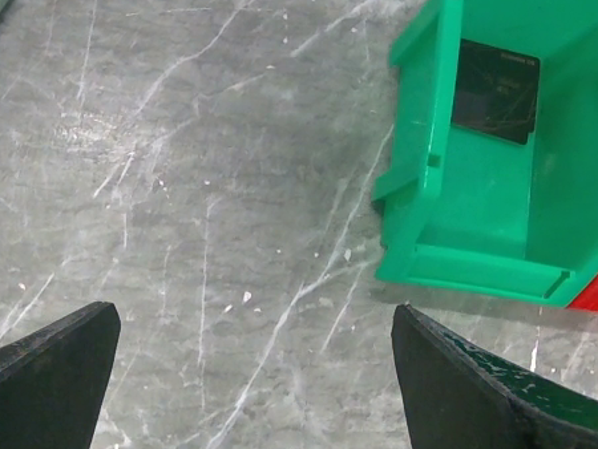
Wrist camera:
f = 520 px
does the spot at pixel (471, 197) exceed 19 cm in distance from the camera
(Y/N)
Y
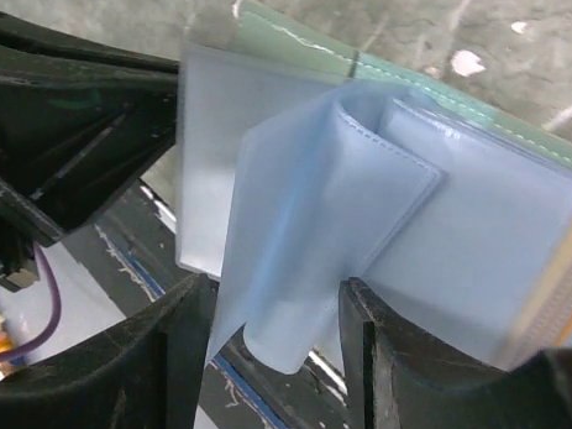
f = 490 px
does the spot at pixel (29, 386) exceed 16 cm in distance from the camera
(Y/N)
N
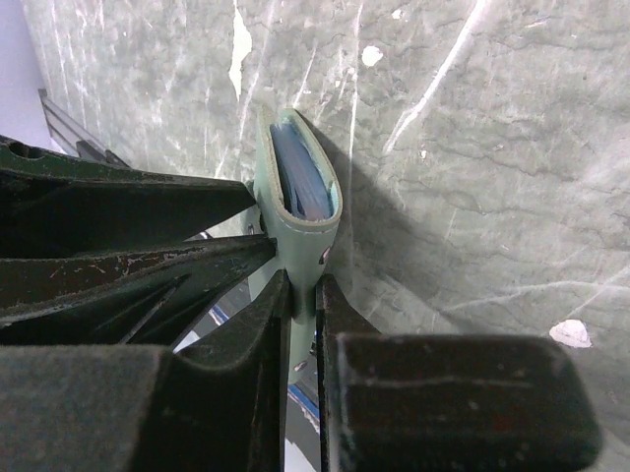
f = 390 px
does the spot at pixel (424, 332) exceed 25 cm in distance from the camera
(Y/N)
N
